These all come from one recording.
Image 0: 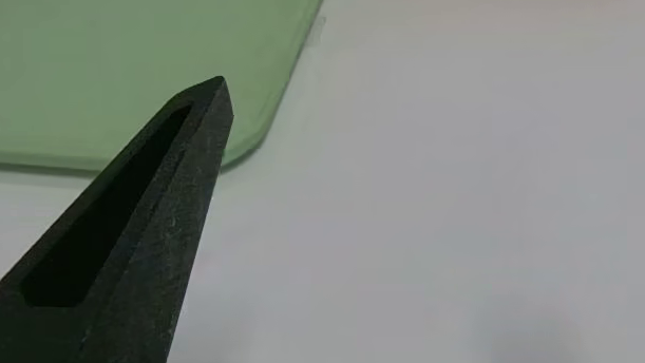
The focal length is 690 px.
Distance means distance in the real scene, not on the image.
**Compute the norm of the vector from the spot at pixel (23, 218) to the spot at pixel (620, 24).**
30.0 cm.

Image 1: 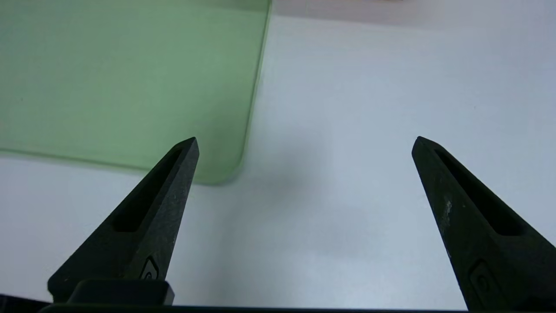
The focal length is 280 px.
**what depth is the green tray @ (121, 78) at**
34.4 cm.

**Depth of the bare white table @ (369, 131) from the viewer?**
31.8 cm.

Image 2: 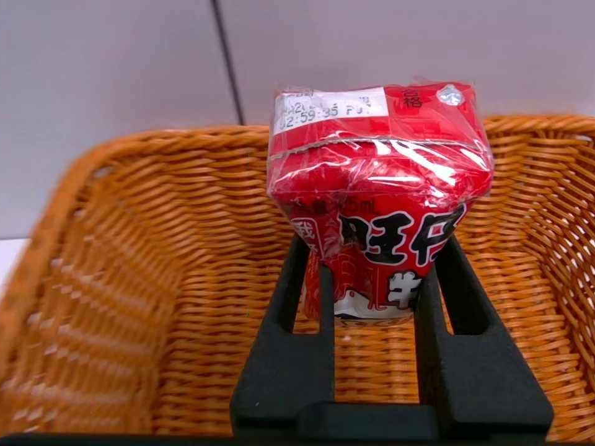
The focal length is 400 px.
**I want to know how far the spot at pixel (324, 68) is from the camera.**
19.6 cm.

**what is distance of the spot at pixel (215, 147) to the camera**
22.0 cm.

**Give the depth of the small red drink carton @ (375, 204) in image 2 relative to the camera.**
7.6 cm.

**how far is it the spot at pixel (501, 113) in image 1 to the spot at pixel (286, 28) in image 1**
27.0 cm.

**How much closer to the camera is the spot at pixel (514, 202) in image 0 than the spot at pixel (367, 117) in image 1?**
6.0 cm.

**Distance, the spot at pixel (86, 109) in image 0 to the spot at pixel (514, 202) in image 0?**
19.3 cm.

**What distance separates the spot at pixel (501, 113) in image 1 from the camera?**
31.8 cm.

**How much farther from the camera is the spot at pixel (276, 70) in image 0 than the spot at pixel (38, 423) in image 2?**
17.5 cm.

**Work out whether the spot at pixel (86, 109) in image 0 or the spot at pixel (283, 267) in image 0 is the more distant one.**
The spot at pixel (86, 109) in image 0.

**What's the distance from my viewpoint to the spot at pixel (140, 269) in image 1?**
6.9 cm.

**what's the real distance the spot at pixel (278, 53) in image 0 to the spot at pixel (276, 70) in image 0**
1.5 cm.

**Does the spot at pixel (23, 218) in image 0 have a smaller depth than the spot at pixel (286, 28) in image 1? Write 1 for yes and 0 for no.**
1

